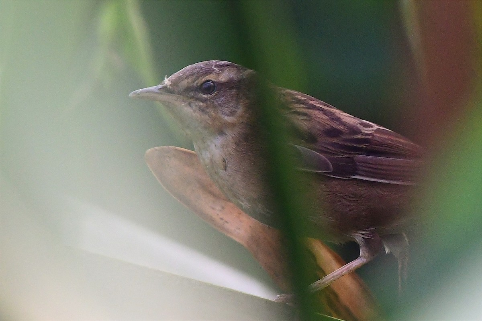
How far from the camera would you say the small brown bird at (322, 147) is? Use millimetres. -> 138
How far off is the spot at (119, 76) from whoever took this picture? Use millimetres. -> 157
Of the two, the spot at (405, 60) and the spot at (256, 230), which one is farther back? -> spot at (256, 230)
Give me the range from the camera to the spot at (229, 254). Use millimetres. -> 163
Distance from the spot at (256, 230) to the small brown bird at (322, 147)? Use millimetres. -> 39
